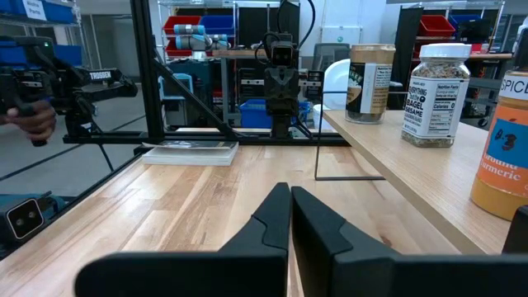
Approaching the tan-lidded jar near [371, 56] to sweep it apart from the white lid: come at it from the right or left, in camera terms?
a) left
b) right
b
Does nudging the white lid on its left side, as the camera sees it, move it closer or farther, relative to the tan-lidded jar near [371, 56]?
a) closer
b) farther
b
